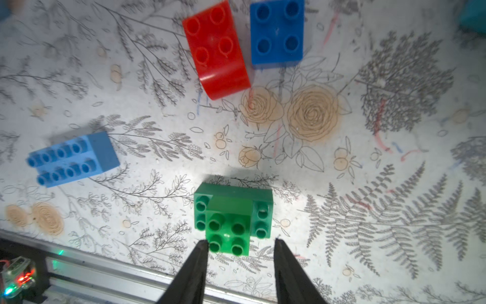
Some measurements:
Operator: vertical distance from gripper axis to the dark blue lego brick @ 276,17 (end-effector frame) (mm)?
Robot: up by 109 mm
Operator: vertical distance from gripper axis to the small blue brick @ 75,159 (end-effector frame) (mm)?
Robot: up by 19 mm
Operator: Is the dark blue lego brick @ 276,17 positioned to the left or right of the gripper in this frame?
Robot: right
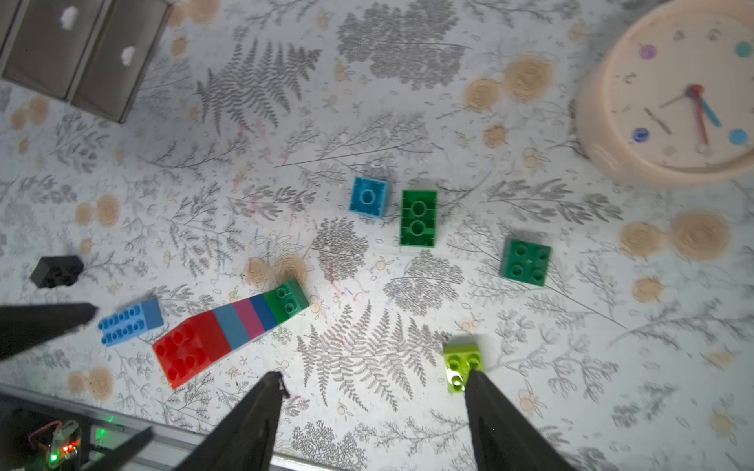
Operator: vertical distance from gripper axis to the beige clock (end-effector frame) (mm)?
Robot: up by 84 mm
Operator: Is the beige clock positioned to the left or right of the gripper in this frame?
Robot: right
